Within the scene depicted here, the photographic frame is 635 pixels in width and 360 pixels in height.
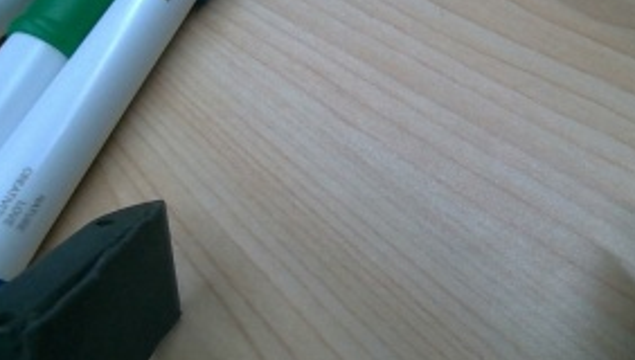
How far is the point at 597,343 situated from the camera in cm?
8.8

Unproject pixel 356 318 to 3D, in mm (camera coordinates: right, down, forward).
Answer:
(8, 27, 96)

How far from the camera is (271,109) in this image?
4.73 inches

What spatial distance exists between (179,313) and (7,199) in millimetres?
41

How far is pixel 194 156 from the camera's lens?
0.381 ft

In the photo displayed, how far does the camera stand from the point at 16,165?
10.5cm

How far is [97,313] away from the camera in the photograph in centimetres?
6.4

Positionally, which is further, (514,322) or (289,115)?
(289,115)

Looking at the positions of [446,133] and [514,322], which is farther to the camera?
[446,133]

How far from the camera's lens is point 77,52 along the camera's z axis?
118 millimetres

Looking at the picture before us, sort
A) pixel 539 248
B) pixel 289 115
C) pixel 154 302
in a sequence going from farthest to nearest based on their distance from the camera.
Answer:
pixel 289 115 → pixel 539 248 → pixel 154 302

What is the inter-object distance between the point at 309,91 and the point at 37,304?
0.08 m

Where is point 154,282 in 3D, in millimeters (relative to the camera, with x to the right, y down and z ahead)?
(-24, 16, 77)

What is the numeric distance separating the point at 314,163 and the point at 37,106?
0.06 meters

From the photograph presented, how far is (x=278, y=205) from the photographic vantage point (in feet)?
0.35

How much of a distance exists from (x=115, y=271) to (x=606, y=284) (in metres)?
0.09

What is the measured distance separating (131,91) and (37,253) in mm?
41

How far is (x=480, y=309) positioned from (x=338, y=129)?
51mm

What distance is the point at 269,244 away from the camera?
10.4 centimetres

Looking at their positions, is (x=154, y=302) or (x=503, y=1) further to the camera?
(x=503, y=1)

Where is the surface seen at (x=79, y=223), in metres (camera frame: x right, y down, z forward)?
(-0.051, 0.009, 0.111)

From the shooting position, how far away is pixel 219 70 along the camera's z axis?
0.417ft

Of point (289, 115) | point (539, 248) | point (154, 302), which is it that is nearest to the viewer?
point (154, 302)
